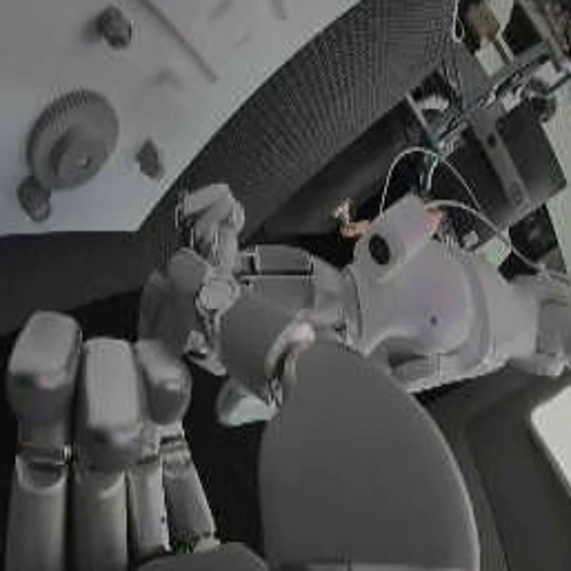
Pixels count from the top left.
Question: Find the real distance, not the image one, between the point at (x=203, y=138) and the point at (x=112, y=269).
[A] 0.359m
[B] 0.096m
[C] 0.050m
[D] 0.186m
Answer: [D]

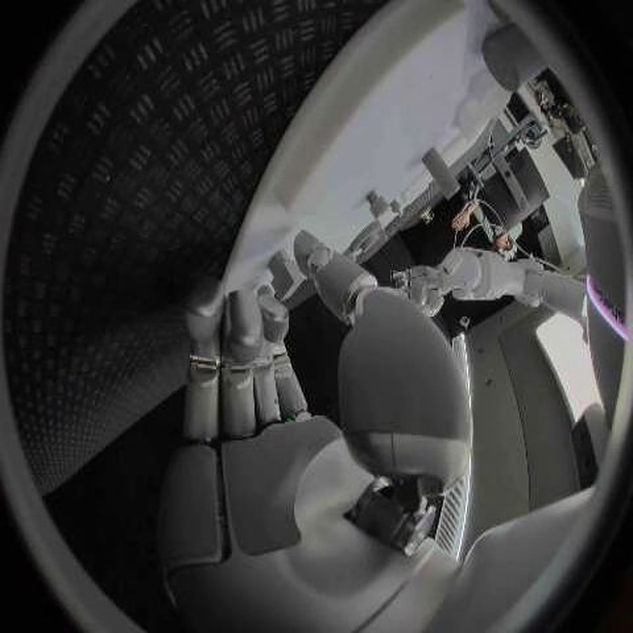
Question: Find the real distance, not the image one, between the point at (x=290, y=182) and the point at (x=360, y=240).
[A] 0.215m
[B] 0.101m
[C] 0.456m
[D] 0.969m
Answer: [A]

